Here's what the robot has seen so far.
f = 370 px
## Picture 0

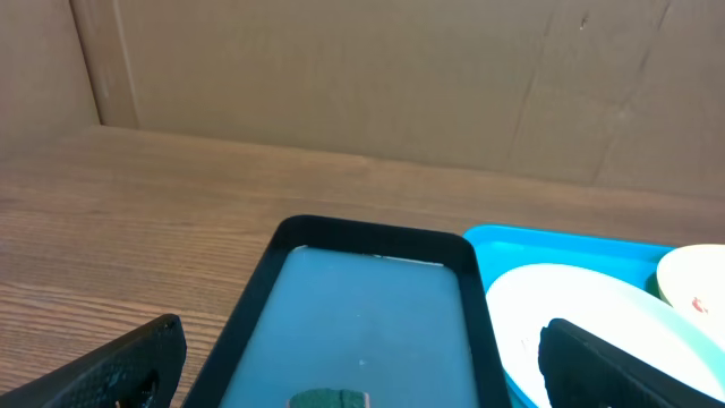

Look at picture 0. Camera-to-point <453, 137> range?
58.5cm, roughly.
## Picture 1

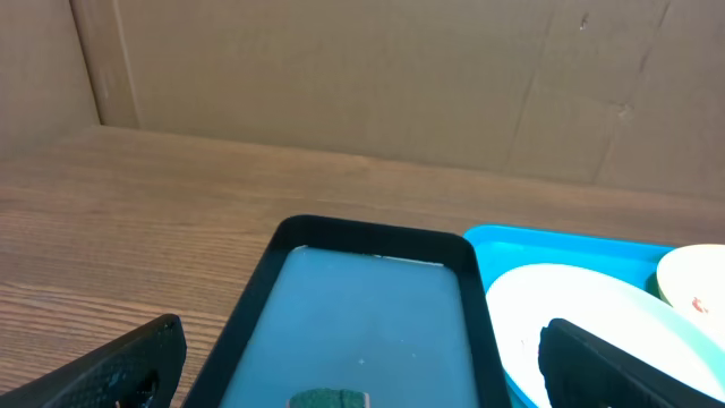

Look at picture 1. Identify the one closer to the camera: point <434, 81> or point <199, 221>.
Going with point <199, 221>.
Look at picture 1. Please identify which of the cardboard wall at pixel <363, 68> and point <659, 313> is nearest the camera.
Point <659, 313>, by the look of it.
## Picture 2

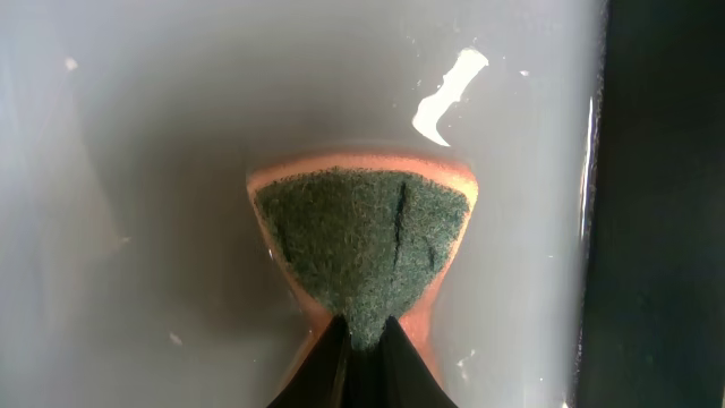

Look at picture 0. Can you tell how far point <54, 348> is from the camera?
It's roughly 26.4cm from the lens.
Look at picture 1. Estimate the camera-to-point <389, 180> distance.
54.2cm.
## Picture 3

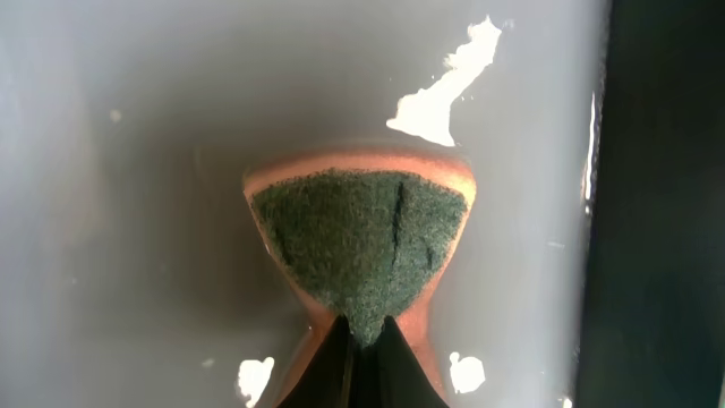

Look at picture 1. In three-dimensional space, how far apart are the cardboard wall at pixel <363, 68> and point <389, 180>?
About 17.3cm, straight-line.
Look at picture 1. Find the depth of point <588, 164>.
The camera is 58.2cm from point <588, 164>.
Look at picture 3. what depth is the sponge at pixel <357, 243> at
8.8cm, roughly.
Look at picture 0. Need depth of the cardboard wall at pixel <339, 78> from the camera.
Approximately 56.2cm.
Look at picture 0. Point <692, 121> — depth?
Estimated at 53.5cm.
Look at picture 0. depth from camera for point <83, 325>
28.2cm or so.
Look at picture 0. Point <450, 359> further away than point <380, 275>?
No
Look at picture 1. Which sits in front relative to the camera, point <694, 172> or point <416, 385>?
That would be point <416, 385>.
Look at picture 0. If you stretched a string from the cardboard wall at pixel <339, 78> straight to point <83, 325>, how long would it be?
Around 43.9cm, point to point.
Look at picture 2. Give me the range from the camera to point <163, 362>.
Roughly 10.2cm from the viewpoint.
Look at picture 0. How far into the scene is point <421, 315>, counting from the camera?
Depth: 31.4cm.
